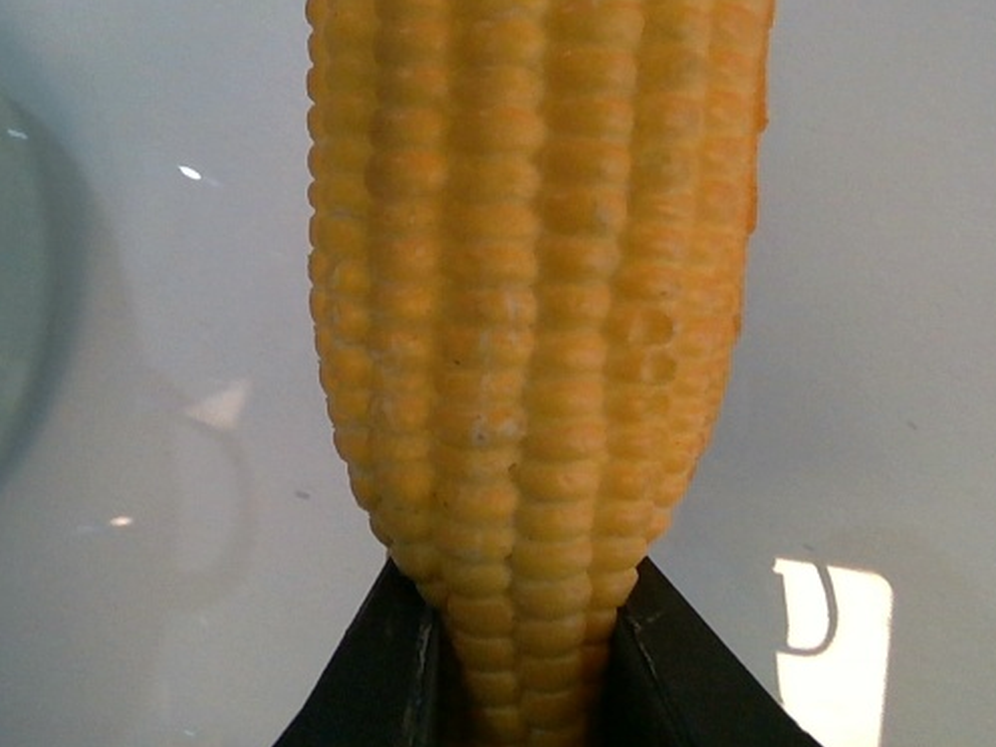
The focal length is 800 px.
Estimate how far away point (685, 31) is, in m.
0.065
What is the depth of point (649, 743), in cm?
6.9
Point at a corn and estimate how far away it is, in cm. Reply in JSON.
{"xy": [539, 270], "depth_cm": 6.7}
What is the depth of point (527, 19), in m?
0.064
